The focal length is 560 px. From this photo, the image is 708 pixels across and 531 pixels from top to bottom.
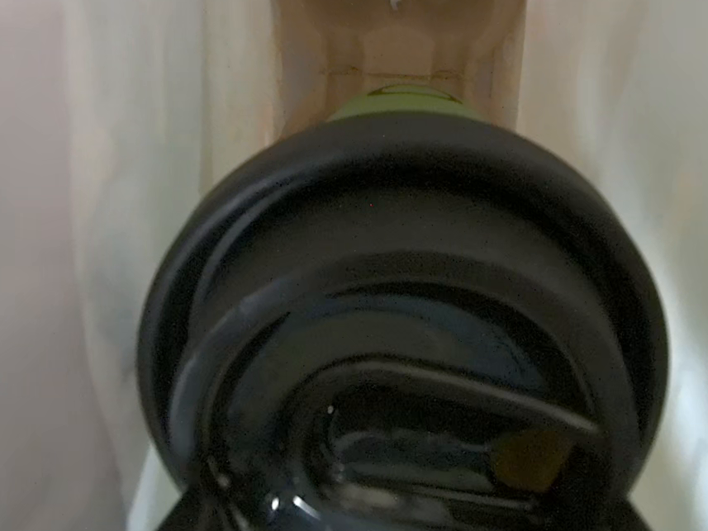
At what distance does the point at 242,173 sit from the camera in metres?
0.071

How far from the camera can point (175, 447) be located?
0.082 metres

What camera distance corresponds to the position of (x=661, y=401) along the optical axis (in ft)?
0.273

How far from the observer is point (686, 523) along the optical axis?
8.80 inches

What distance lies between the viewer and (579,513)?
0.273 feet

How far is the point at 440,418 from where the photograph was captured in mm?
79

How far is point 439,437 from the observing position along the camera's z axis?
8.0cm

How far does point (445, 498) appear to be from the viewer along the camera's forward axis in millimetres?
85
